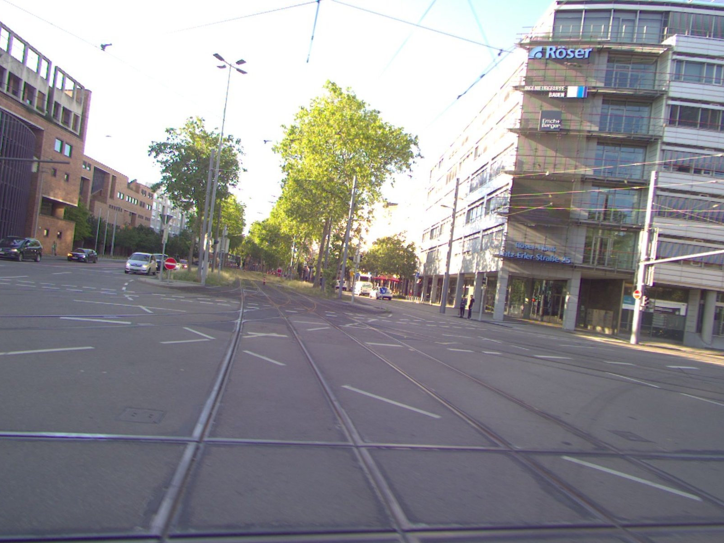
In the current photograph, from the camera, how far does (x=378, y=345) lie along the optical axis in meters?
11.6

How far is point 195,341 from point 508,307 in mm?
36276

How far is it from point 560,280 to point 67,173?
180 feet

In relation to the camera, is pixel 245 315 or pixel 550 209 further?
pixel 550 209

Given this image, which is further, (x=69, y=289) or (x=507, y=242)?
(x=507, y=242)

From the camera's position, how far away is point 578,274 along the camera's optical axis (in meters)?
35.3

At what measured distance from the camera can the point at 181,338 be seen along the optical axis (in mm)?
8487

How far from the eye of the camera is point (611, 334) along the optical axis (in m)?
36.2

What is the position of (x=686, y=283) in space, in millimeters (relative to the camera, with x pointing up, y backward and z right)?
(-872, -33800, 23852)

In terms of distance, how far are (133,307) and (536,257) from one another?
31157mm

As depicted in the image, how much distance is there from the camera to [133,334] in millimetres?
8309

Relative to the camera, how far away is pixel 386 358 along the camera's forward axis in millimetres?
9727

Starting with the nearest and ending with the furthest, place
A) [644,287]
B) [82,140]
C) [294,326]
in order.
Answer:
[294,326]
[644,287]
[82,140]

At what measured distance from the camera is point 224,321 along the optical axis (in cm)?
1226

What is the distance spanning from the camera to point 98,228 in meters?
75.4

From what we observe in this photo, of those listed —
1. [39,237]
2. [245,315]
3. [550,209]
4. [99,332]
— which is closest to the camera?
[99,332]

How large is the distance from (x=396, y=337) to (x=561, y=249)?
26.1 m

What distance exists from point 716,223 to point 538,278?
42.2ft

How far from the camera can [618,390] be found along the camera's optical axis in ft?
31.3

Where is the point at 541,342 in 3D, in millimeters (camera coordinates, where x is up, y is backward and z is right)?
(-2924, -19134, 7569)

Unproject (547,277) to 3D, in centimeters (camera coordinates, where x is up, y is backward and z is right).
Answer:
(-51, -3701, 1510)

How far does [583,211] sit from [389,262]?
31.5 metres

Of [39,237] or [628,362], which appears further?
[39,237]
